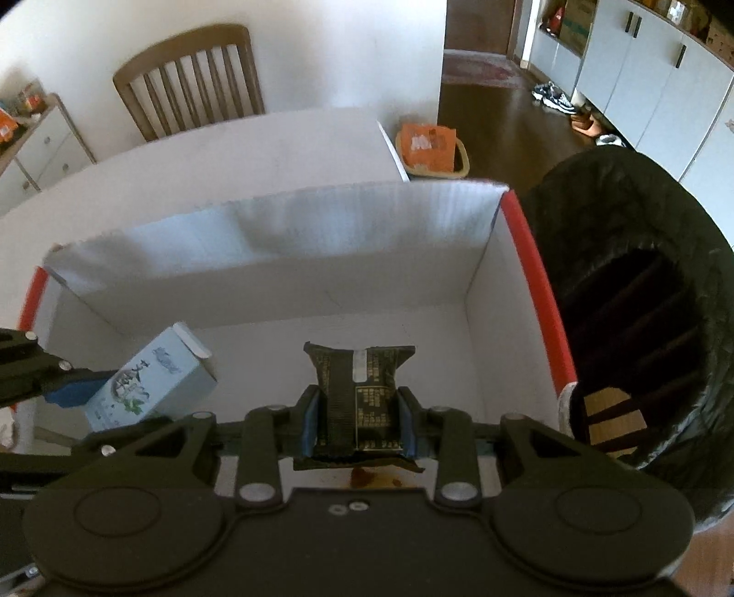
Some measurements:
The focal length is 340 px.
orange basket (x, y) = (431, 152)
dark snack packet position in the image = (360, 391)
pixel of the wooden chair = (188, 83)
camera depth of the black bag @ (642, 299) (cm) = 34
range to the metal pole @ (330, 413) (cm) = metal pole not found
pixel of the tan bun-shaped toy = no tan bun-shaped toy in view
